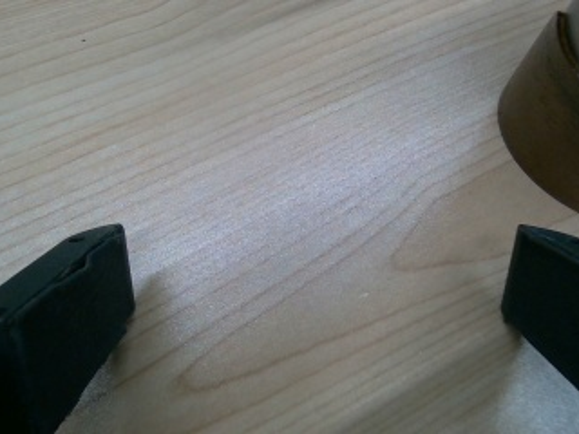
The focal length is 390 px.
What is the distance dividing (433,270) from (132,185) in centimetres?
8.7

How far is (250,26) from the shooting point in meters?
0.144

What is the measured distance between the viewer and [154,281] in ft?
0.330

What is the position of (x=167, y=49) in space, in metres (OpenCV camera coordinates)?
(-0.043, -0.059, 0.137)

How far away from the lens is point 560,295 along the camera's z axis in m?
0.075

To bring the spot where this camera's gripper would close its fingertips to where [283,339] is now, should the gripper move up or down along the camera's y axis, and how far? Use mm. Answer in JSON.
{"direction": "down", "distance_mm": 22}

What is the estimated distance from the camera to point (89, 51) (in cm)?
13.6

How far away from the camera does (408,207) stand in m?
0.112

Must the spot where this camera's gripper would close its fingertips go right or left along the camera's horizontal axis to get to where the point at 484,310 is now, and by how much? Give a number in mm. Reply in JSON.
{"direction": "right", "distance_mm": 42}

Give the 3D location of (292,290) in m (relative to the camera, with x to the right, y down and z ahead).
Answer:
(0.001, 0.019, 0.101)

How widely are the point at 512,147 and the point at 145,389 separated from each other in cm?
12.1

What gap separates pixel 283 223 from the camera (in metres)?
0.109

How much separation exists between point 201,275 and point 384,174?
6.0 centimetres

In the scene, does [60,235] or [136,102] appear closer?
[60,235]

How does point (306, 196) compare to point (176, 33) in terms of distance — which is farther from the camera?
point (176, 33)

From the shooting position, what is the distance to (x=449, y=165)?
4.67 inches

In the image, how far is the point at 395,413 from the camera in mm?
89

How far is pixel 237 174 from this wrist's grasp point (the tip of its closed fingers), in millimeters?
30

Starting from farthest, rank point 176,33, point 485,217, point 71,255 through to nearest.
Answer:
point 176,33, point 485,217, point 71,255

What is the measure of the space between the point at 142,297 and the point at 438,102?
4.28 inches

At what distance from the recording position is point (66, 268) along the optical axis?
6.5cm

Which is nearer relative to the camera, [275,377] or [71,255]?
[71,255]

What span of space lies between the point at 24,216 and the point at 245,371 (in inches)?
2.96

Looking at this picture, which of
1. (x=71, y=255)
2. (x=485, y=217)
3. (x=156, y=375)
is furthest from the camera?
(x=485, y=217)

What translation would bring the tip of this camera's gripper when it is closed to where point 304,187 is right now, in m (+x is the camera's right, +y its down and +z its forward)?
(-0.002, -0.016, 0.000)

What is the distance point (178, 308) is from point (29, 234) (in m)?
0.047

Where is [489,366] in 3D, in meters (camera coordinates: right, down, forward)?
(0.047, 0.035, 0.094)
